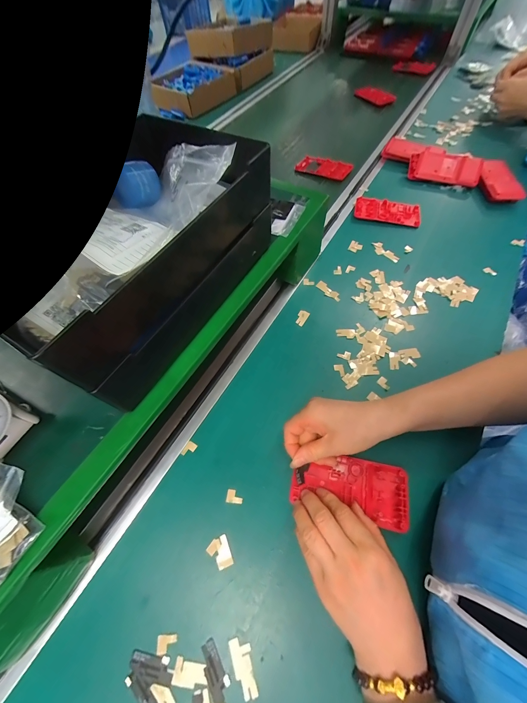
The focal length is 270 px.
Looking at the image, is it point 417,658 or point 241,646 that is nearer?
point 417,658

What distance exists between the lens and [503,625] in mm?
151

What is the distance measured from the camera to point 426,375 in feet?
1.18

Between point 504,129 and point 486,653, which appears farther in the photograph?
point 504,129

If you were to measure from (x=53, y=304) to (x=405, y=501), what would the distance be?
0.37 m

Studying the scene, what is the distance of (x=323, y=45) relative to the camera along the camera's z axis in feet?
3.32

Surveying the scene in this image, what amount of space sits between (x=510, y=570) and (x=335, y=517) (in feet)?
0.41

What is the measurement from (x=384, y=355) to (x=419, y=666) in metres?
0.29

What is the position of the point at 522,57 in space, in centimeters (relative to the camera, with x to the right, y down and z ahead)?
(59.7, -67.6, 61.6)

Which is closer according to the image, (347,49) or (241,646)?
(241,646)

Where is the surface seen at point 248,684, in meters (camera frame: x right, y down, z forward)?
(-0.013, 0.288, 0.231)

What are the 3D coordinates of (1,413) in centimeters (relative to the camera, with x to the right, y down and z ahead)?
(-18.9, 4.5, 19.3)

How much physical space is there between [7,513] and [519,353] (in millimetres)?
483

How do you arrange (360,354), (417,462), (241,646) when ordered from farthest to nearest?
(360,354) > (417,462) > (241,646)

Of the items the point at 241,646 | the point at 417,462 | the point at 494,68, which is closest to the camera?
the point at 241,646

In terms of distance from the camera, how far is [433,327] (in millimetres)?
400

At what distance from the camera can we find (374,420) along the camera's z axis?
269 mm

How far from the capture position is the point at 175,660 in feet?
0.79

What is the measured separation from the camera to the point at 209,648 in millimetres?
242

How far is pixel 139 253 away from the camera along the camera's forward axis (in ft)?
0.68

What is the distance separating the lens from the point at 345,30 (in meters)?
1.06

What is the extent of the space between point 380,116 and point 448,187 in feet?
1.43

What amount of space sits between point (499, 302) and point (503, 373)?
206 mm
